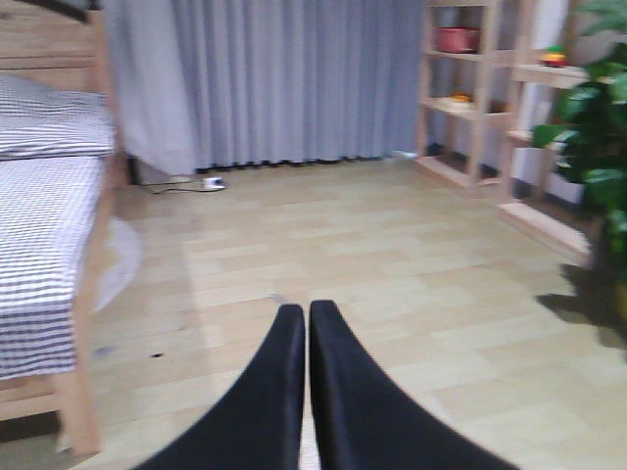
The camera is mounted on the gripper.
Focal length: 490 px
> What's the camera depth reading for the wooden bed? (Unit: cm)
259.8 cm.
